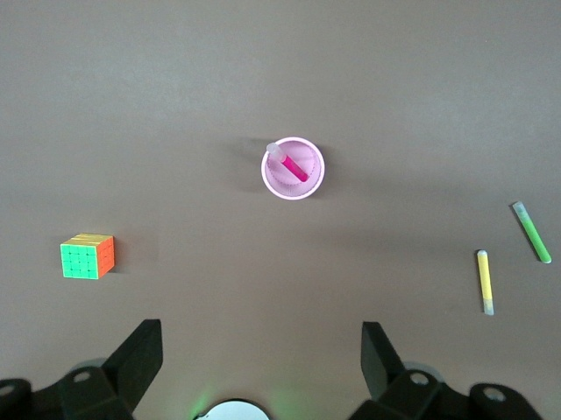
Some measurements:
The pink marker at (273, 149) sits 337 millimetres from the gripper's fingertips.
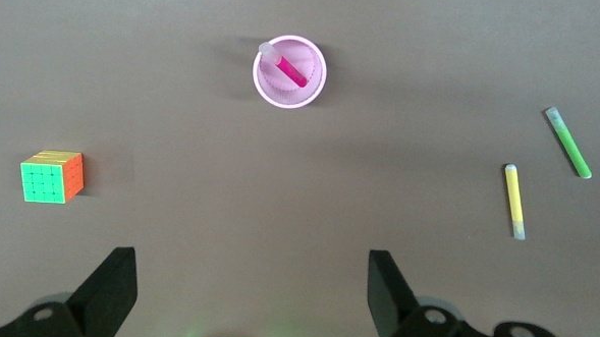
The pink marker at (272, 56) sits 344 millimetres from the gripper's fingertips.
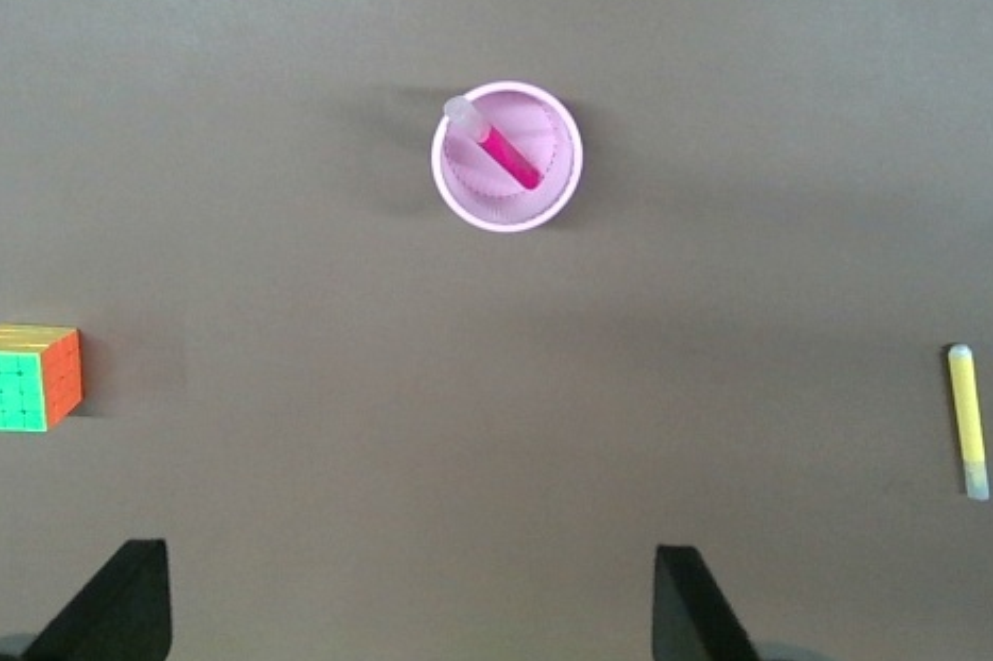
The pink marker at (460, 109) sits 350 millimetres from the gripper's fingertips.
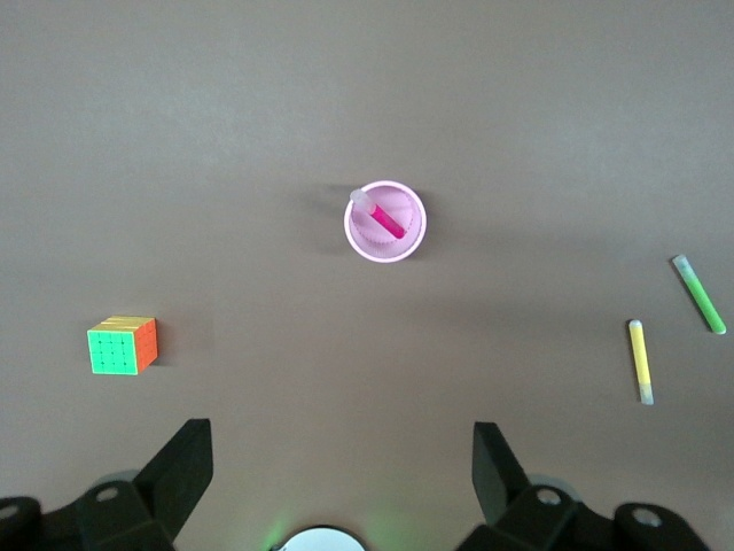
The pale pink cup at (401, 249) sits 369 millimetres from the gripper's fingertips.
